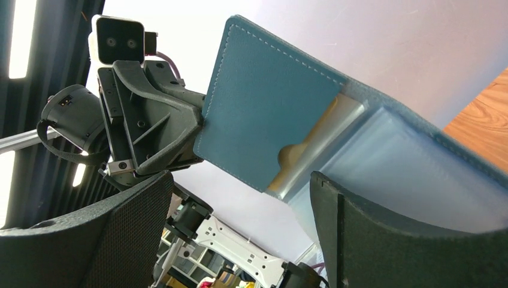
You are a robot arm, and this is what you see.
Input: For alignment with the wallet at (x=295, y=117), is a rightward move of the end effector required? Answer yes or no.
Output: Yes
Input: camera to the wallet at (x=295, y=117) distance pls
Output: 13.2 centimetres
